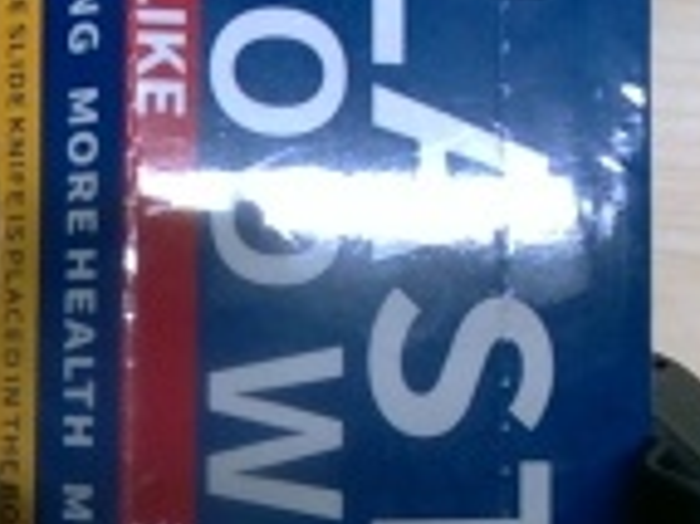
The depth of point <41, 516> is 7.7 cm.
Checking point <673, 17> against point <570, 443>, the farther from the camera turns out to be point <673, 17>.
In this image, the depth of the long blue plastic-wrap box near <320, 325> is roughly 8.2 cm.
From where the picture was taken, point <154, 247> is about 7.9 cm away.
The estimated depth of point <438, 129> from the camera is 8.6 cm.
